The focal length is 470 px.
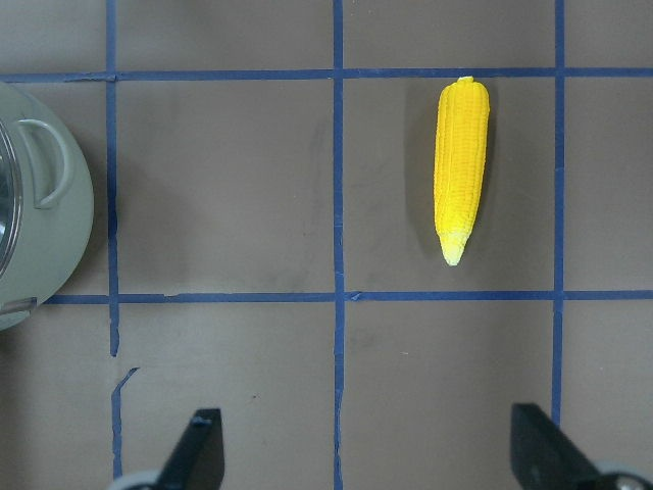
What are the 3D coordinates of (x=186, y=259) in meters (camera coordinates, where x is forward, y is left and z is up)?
(0.513, 0.153, -0.014)

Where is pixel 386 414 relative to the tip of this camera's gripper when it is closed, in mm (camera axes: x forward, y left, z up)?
(361, -52, -127)

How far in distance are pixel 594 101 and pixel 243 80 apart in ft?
1.23

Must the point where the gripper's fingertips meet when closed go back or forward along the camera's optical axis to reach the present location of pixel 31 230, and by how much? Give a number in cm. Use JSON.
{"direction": "forward", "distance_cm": 22.7}

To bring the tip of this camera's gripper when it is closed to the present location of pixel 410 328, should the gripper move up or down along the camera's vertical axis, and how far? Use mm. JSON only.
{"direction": "down", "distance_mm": 31}

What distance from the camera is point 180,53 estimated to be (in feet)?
1.65

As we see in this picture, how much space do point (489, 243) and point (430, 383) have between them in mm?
166

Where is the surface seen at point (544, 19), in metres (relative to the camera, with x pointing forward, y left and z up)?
(0.500, -0.230, 0.241)

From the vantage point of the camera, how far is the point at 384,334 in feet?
1.70

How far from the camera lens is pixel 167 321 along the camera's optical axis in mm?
516

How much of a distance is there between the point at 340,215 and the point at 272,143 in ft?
0.35

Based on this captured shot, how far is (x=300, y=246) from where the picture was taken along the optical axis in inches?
20.17

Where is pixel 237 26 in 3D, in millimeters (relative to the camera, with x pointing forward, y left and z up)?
(501, 96, 234)

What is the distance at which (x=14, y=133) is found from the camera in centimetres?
37.8

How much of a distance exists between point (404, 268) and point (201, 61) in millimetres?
310

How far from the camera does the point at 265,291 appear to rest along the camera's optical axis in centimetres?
51.5

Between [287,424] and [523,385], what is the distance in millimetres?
263

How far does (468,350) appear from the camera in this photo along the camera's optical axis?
1.698 ft

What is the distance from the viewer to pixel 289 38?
501mm

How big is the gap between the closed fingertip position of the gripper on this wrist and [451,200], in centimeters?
34.1

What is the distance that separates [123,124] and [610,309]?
563 mm

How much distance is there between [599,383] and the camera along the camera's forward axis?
0.52 meters
